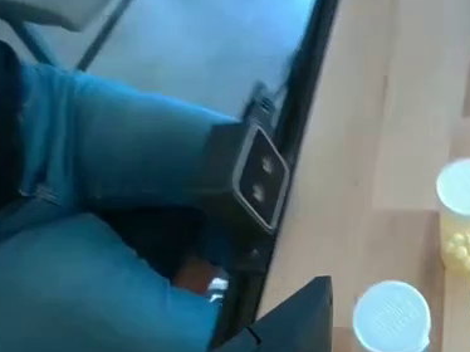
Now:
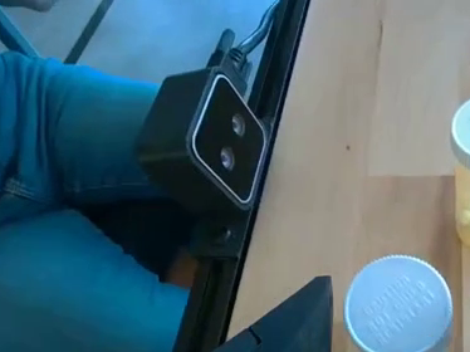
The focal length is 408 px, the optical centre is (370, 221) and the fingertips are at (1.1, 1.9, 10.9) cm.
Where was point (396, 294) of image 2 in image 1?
[391, 309]
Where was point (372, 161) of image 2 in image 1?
[375, 196]
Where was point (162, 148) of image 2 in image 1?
[210, 184]
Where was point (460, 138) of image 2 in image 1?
[442, 193]
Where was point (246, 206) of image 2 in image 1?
[272, 231]
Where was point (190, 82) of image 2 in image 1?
[233, 131]
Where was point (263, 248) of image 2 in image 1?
[281, 263]
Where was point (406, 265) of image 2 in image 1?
[399, 289]
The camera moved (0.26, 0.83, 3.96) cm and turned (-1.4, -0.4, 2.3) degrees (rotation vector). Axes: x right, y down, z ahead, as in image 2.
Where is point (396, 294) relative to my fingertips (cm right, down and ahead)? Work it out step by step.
In image 1: (391, 309)
Lens distortion: small
With the camera's turn undone = (391, 309) rotated by (1.4, 0.4, -2.3) degrees = (397, 298)
Shift in y = 298 - 294 = 4 px, too small to triangulate
Depth by eye ≈ 9.6 cm
Right of the camera = (x - centre x) × depth / focal length = (396 - 370) × 9.6 / 408 = 0.6 cm
Down from the camera = (y - centre y) × depth / focal length = (294 - 221) × 9.6 / 408 = 1.7 cm
From the fingertips = (right, down, depth) - fingertips = (0.6, 1.7, 9.6) - (1.1, 1.9, 10.9) = (-0.5, -0.2, -1.3) cm
If I closed now, would that point be between the fingertips? yes
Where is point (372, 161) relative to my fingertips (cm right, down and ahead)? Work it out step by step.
In image 1: (375, 196)
Lens distortion: small
With the camera's turn undone = (375, 196) rotated by (1.4, 0.4, -2.3) degrees = (377, 186)
Shift in y = 186 - 161 = 25 px
Pixels from centre = 186 - 221 = -35 px
Depth = (focal length × move down - pixels from centre × move ahead) / shift = (408 × 0.83 - (-35) × 3.96) / 25 = (338.64 - (-138.6)) / 25 = 477.24 / 25 = 19.1 cm
Right of the camera = (x - centre x) × depth / focal length = (372 - 370) × 19.1 / 408 = 0.1 cm
Down from the camera = (y - centre y) × depth / focal length = (161 - 221) × 19.1 / 408 = -2.8 cm
From the fingertips = (right, down, depth) - fingertips = (0.1, -2.8, 19.1) - (1.1, 1.9, 10.9) = (-1.0, -4.7, 8.2) cm
If I closed now, would that point be between the fingertips? no
